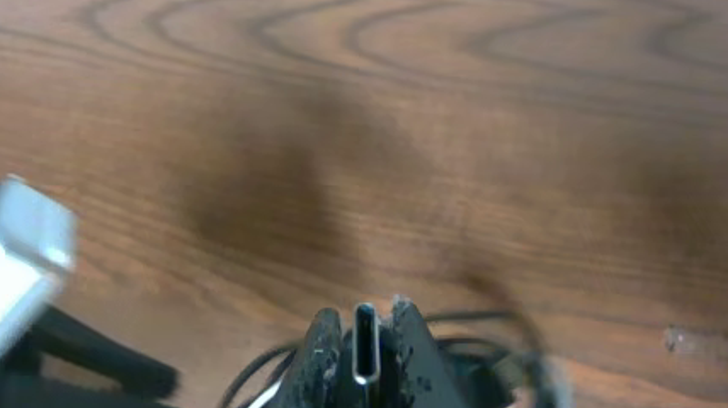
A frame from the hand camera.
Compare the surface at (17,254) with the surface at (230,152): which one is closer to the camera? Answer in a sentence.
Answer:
The surface at (17,254) is nearer.
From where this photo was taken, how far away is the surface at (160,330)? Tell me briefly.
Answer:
About 409mm.
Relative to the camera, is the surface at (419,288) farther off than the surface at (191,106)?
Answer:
no
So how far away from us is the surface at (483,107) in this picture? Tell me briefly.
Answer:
417mm, roughly.
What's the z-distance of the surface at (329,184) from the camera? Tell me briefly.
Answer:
422mm.
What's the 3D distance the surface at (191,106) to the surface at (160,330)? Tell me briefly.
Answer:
Roughly 191mm.
